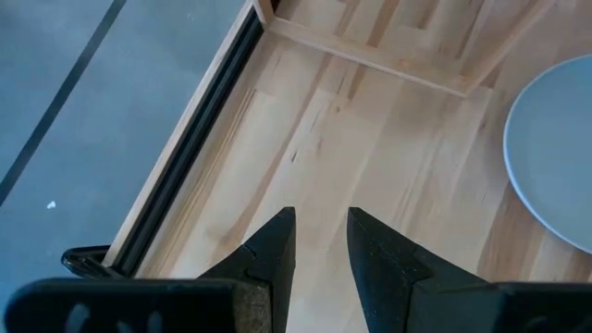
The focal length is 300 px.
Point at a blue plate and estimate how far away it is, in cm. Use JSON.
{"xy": [548, 132], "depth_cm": 29.8}
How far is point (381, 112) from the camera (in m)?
0.334
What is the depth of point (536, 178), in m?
0.289
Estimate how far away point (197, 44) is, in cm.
140.9
